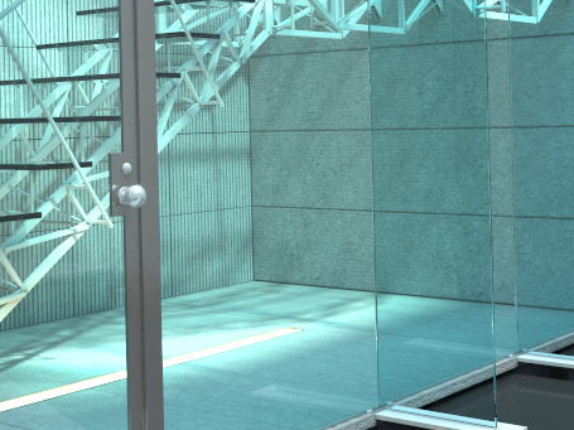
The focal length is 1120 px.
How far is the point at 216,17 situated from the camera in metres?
2.77

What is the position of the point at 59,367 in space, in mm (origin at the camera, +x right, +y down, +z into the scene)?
(-487, 326, 2409)

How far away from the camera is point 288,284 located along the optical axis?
3.05m

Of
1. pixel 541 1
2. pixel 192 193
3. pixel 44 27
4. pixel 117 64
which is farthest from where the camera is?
pixel 541 1

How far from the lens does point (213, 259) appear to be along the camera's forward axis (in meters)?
2.80

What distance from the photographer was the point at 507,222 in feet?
13.5

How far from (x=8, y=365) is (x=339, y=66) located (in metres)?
1.39

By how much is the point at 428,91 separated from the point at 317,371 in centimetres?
86

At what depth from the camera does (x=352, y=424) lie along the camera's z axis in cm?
328

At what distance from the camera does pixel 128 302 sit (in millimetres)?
2561

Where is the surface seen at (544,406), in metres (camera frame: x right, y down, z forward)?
(0.81, 0.60, 3.68)

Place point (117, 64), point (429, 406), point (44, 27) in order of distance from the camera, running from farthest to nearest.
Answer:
1. point (429, 406)
2. point (117, 64)
3. point (44, 27)

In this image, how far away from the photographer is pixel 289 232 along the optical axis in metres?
3.05

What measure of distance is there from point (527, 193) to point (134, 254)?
77.2 inches

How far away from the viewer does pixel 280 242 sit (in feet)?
9.90

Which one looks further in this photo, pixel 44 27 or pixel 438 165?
pixel 438 165

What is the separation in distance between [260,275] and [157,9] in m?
0.77

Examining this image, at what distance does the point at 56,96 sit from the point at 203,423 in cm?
92

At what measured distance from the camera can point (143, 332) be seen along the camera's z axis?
8.54 feet

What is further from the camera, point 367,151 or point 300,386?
point 367,151

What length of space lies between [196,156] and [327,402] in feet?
2.92

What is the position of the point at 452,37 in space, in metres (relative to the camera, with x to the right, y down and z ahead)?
(0.47, -0.50, 3.17)

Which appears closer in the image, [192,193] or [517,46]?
[192,193]
